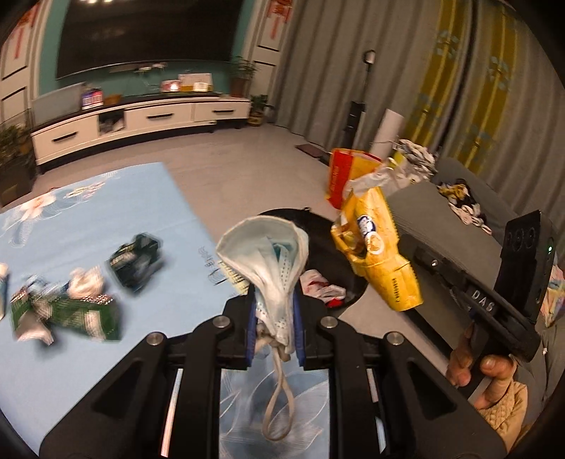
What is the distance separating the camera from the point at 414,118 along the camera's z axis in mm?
1321

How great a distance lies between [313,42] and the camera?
1.682 meters

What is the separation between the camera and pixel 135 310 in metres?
0.204

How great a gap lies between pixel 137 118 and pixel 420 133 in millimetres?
2235

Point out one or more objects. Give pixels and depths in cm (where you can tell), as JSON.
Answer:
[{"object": "dark green packet", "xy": [136, 261], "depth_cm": 21.0}, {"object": "white TV cabinet", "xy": [141, 120], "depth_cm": 132.2}, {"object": "blue tablecloth", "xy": [106, 219], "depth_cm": 29.1}, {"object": "crumpled light-blue face mask", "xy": [268, 254]}, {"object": "yellow wrapper", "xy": [378, 247], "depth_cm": 17.2}, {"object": "grey sofa", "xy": [441, 219], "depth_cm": 65.6}]

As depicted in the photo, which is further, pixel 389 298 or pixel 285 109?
pixel 285 109

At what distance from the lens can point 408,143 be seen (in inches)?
39.69

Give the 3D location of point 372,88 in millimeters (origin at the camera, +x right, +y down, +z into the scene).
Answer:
(865, -1216, 1470)

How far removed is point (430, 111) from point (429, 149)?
322 mm

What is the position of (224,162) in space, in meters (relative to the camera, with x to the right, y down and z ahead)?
(-0.340, -0.441, 1.422)

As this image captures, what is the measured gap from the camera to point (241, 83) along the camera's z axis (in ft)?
6.038

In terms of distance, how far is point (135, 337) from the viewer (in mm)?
181

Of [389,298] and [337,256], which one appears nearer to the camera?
[389,298]

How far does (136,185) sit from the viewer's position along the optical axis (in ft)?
1.230

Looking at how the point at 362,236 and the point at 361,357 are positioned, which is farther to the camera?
the point at 362,236

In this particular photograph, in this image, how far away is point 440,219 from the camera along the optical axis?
2.141 ft

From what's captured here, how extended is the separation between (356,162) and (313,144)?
1242 mm

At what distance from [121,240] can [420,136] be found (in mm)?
1920
